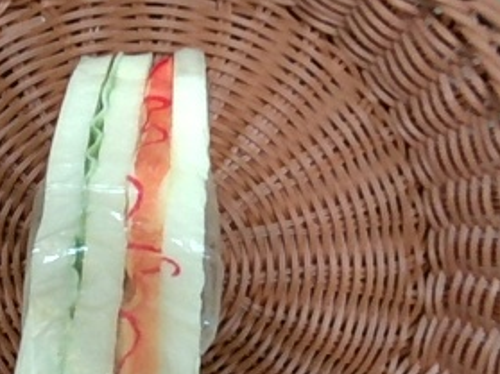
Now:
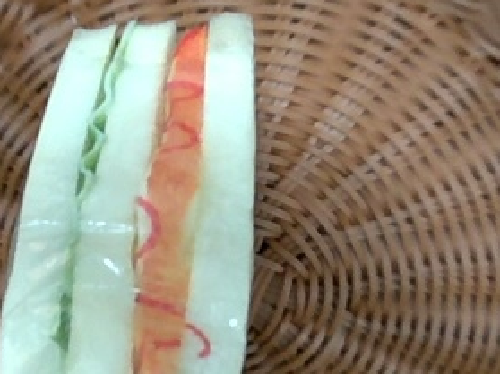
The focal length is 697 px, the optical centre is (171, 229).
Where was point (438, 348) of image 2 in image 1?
[315, 334]
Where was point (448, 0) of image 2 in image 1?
[353, 51]
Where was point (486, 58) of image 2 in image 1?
[378, 101]
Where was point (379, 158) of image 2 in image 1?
[285, 171]
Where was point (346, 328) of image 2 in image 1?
[244, 310]
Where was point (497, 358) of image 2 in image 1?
[360, 347]
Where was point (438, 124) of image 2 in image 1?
[335, 150]
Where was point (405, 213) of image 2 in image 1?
[302, 219]
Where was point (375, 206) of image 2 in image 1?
[278, 210]
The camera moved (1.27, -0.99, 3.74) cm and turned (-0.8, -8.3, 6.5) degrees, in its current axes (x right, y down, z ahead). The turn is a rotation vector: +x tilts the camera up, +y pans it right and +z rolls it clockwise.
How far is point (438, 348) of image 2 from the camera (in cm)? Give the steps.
Same point in image 1: (315, 334)
Lens distortion: small
With the camera's turn undone = (315, 334) rotated by (0.8, 8.3, -6.5) degrees = (435, 305)
Parallax in y = 305 - 348 = -43 px
Pixels from centre = 305 - 229 = 76 px
Depth = (focal length · move down - pixels from centre · move ahead) / parallax = (697 · (-0.99) - 76 · 3.74) / (-43) = (-690.03 - 284.24) / (-43) = -974.27 / (-43) = 22.7 cm
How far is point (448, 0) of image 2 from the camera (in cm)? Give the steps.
Same point in image 1: (353, 51)
Lens distortion: small
With the camera's turn undone = (353, 51) rotated by (0.8, 8.3, -6.5) degrees = (443, 5)
Parallax in x = 443 - 448 = -5 px, too small to triangulate
Depth by eye ≈ 20.7 cm
